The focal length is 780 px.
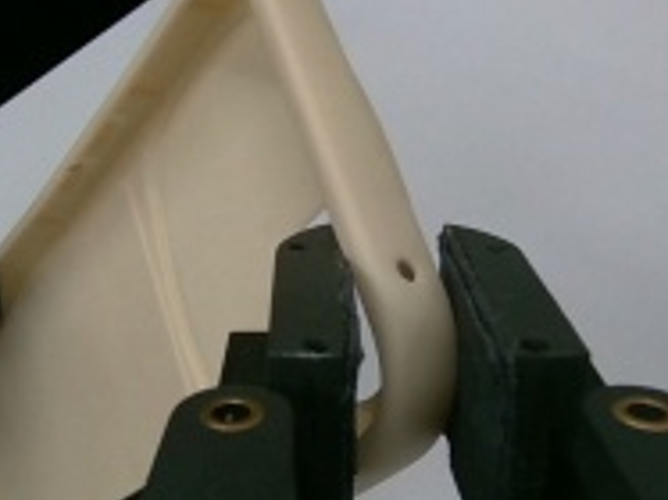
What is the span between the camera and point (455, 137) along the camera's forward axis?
31.8 centimetres

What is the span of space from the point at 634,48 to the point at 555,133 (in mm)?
57

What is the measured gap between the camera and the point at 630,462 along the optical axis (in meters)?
0.062

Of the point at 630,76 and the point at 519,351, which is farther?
the point at 630,76

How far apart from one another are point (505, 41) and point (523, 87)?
0.036 metres

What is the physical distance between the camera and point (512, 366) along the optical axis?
74 millimetres

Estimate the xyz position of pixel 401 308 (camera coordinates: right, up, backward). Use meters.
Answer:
(0.008, -0.007, -0.090)

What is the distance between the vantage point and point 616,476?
0.203ft

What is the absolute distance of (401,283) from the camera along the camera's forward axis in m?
0.091

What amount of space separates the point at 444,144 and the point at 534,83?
0.156 ft

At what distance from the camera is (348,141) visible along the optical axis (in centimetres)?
11.0

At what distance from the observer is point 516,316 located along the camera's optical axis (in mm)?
81

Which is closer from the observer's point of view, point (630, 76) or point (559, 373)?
point (559, 373)

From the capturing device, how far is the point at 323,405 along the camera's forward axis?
0.076 m

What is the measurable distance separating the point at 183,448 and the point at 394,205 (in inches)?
1.84

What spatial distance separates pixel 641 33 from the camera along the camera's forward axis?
0.323 meters

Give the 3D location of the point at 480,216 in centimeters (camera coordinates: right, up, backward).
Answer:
(5.3, 1.2, -28.4)

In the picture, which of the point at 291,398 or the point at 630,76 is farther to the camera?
the point at 630,76

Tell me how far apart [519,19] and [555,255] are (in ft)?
0.478

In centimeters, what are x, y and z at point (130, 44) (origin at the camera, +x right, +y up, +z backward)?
(-12.4, 12.5, -46.7)

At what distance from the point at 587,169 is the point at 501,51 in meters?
0.090
